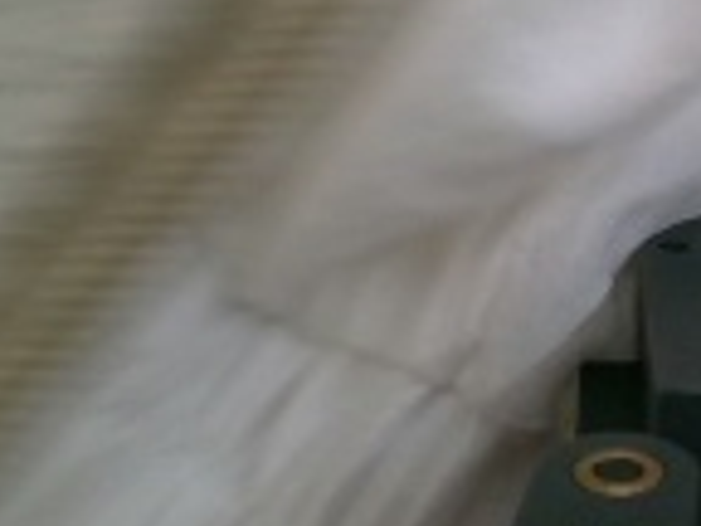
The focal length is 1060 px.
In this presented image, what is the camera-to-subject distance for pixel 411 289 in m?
0.126

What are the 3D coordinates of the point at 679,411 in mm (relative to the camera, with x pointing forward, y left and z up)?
(78, -25, -11)

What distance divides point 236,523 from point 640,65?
0.070 m

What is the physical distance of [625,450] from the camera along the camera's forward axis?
0.073 meters

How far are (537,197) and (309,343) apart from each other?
0.034 meters

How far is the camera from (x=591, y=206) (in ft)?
0.385

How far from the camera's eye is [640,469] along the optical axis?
7.2 cm

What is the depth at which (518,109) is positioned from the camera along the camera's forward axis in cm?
10.9

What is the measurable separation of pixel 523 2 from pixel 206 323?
0.058m

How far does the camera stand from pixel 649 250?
11.0 cm

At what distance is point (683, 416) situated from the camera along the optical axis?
7.8cm

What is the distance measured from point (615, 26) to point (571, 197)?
1.9 cm

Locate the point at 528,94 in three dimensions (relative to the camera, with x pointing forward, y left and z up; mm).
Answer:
(108, -18, 17)

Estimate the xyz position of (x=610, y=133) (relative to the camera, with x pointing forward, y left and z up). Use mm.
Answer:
(115, -29, 14)

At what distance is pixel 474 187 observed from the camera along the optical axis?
11.6 cm

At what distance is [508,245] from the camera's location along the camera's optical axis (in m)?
0.118
